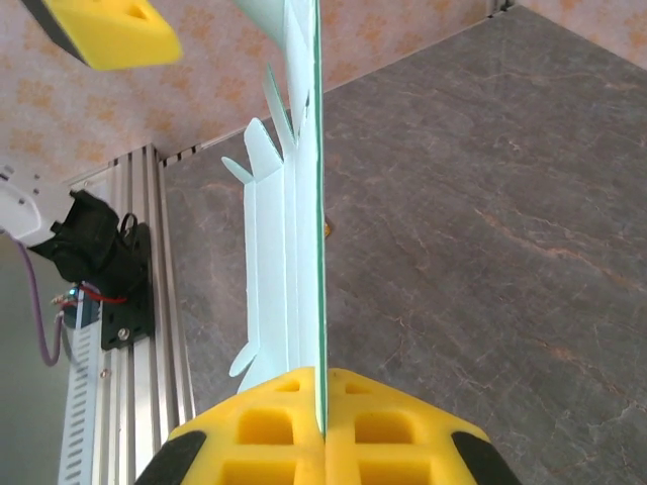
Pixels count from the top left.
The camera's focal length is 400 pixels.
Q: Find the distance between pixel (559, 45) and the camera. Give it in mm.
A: 614 mm.
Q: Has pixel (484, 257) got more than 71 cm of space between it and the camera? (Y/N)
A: N.
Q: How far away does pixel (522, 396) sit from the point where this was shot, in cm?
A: 35.1 cm.
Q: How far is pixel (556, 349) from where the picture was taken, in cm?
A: 36.7 cm.
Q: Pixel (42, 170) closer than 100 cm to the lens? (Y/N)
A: Y.
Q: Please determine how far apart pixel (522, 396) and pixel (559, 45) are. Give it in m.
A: 0.550 m.
